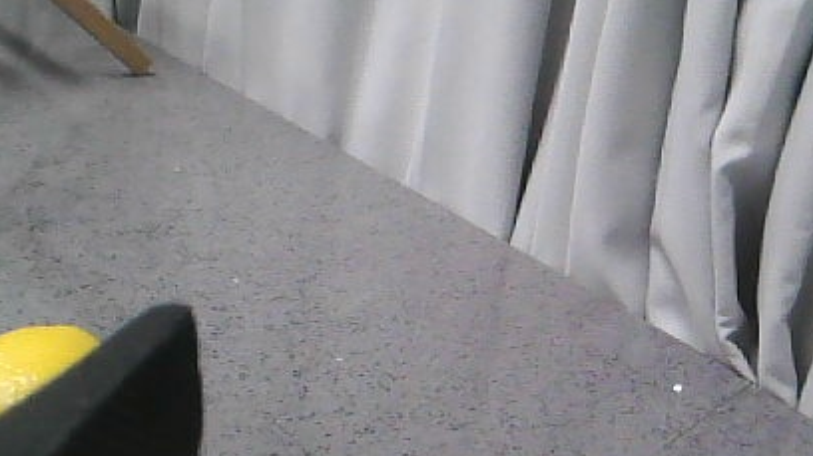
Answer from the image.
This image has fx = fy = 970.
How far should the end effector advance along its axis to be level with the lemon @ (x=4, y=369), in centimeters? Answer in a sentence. Projected onto the approach axis, the distance from the fingertips to the lemon @ (x=4, y=369) comes to 19.3 centimeters.
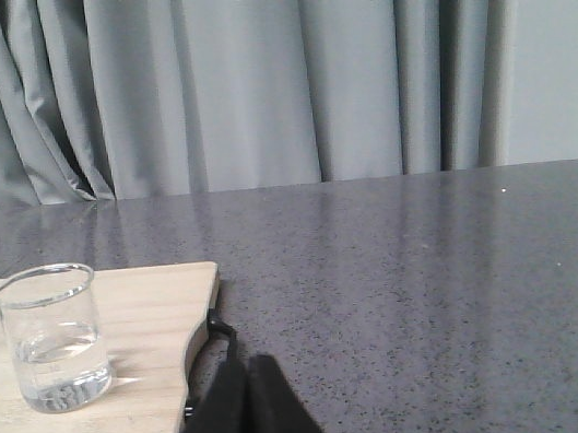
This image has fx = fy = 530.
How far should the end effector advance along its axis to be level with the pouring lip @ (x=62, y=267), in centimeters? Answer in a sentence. Projected onto the approach axis, the distance from the fingertips to the pouring lip @ (x=62, y=267) comes to 16.5 centimeters.
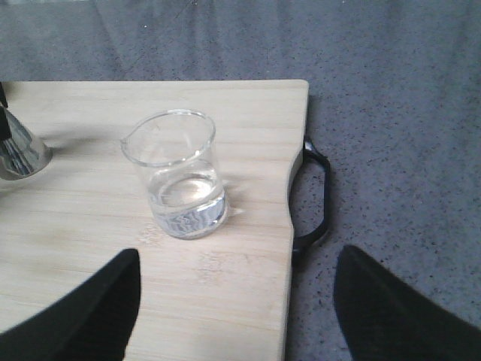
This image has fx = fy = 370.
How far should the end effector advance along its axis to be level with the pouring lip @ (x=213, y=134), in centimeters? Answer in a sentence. Projected onto the approach axis, the distance from the fingertips to the pouring lip @ (x=213, y=134) comes to 8.3 centimeters.
